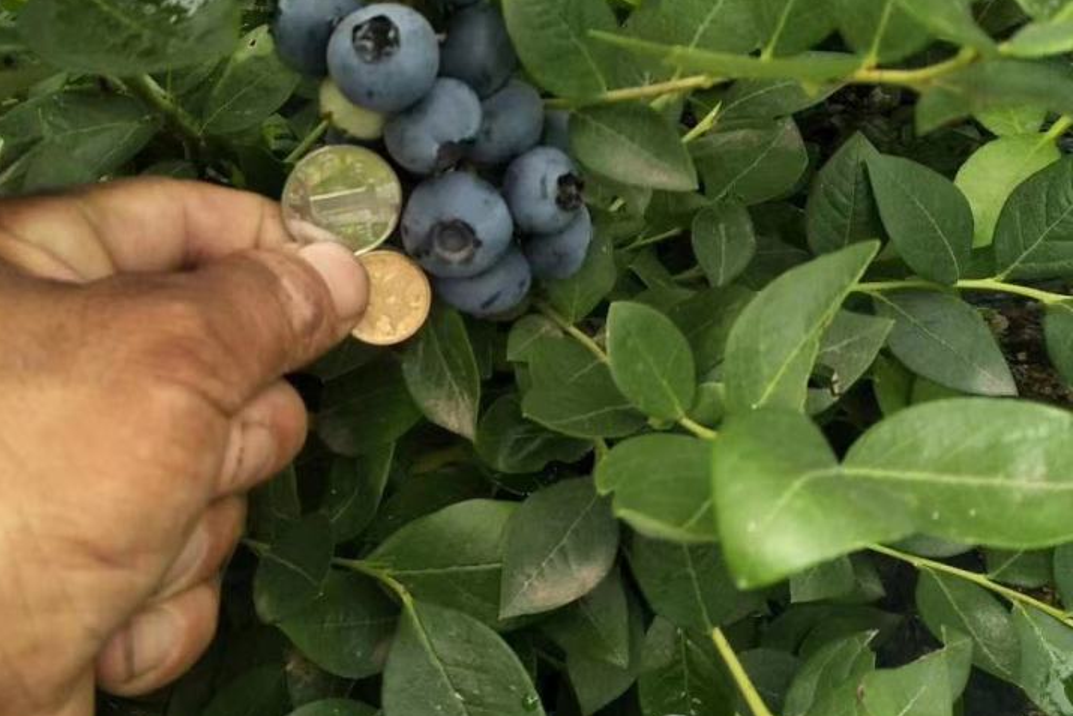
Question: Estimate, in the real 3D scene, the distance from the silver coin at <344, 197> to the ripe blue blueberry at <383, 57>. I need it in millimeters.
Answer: The silver coin at <344, 197> and the ripe blue blueberry at <383, 57> sit about 54 millimeters from each other.

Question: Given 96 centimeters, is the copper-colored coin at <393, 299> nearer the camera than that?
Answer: yes

